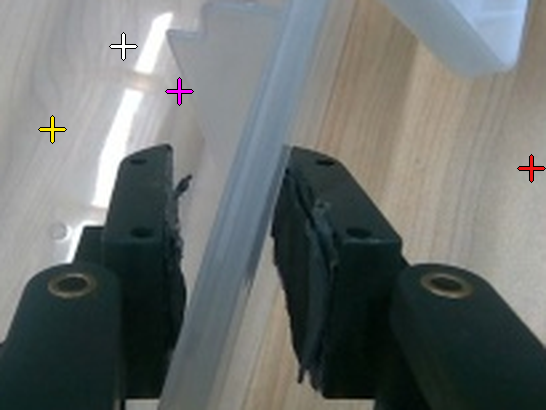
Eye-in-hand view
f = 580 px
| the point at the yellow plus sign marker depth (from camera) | 18.9 centimeters |
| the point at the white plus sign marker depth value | 19.8 centimeters |
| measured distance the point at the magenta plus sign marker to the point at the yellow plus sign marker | 4.6 centimeters |
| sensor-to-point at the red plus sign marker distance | 17.6 centimeters |
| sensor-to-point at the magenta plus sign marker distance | 19.1 centimeters |
